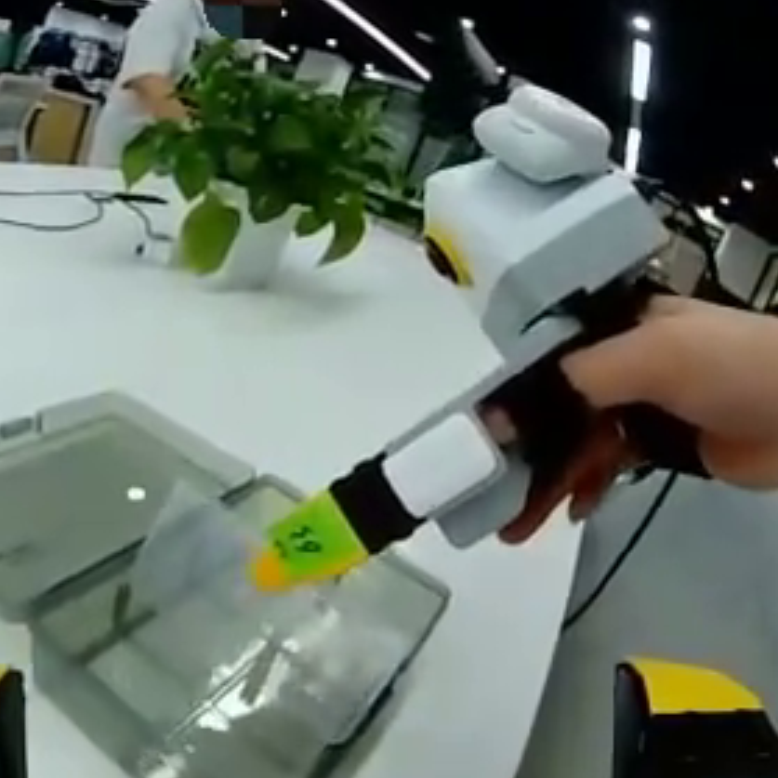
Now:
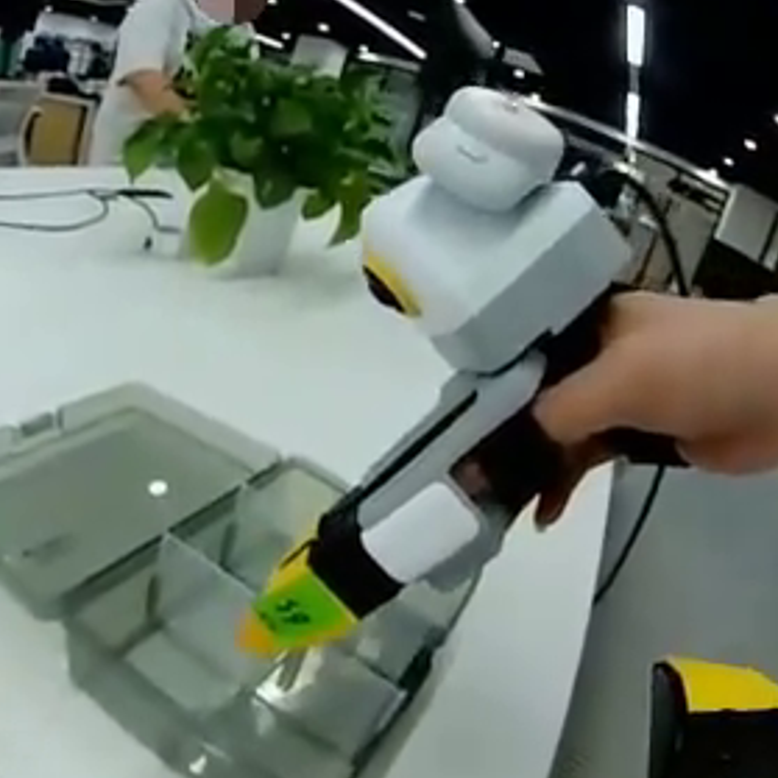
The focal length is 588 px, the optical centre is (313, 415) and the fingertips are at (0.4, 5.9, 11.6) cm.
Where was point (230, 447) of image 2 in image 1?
[205, 461]
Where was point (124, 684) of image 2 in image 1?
[86, 692]
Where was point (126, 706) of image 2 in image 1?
[88, 714]
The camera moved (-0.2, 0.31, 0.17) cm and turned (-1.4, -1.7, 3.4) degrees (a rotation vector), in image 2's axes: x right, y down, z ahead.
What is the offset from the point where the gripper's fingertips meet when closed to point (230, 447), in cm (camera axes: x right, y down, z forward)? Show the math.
In image 1: (205, 461)
Lens distortion: small
Without the rotation = (205, 461) rotated by (1.4, 1.7, -3.4) degrees = (226, 452)
Shift in y = 452 - 447 = 5 px, too small to triangulate
Estimated depth ≈ 32.4 cm
Right of the camera = (x - centre x) × depth / focal length = (230 - 313) × 32.4 / 588 = -4.6 cm
Down from the camera = (y - centre y) × depth / focal length = (447 - 415) × 32.4 / 588 = 1.8 cm
From the fingertips = (right, down, depth) - fingertips = (-4.6, 1.8, 32.4) - (0.4, 5.9, 11.6) = (-5.0, -4.1, 20.8) cm
Between the fingers? no
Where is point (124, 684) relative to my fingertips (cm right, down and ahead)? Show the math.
In image 1: (86, 692)
Lens distortion: too large to triangulate
Estimated depth ≈ 16.9 cm
Right of the camera ≈ -6.1 cm
Down from the camera ≈ 8.7 cm
From the fingertips = (right, down, depth) - fingertips = (-6.1, 8.7, 16.9) - (0.4, 5.9, 11.6) = (-6.5, 2.8, 5.3) cm
Between the fingers? no
